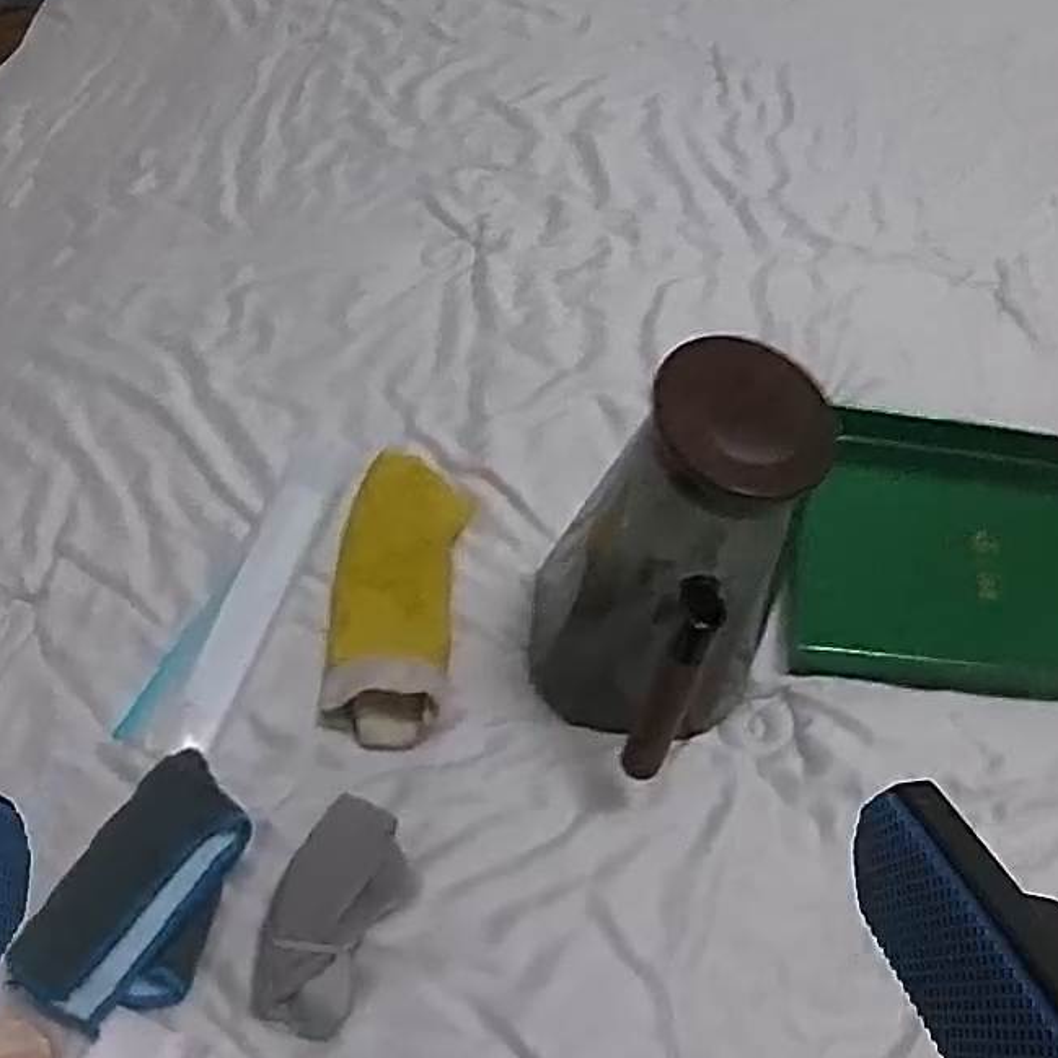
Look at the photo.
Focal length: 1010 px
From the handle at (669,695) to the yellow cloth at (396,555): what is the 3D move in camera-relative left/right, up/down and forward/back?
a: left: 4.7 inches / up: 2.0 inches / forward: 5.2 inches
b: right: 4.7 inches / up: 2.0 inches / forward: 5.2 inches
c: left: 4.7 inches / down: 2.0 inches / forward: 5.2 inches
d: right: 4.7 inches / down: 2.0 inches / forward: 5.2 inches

a

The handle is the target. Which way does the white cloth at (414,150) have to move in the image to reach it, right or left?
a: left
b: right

b

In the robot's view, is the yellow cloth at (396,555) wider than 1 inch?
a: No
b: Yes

b

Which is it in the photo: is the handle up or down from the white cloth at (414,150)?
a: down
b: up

a

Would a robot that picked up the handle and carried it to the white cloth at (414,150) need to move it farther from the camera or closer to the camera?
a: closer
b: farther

b

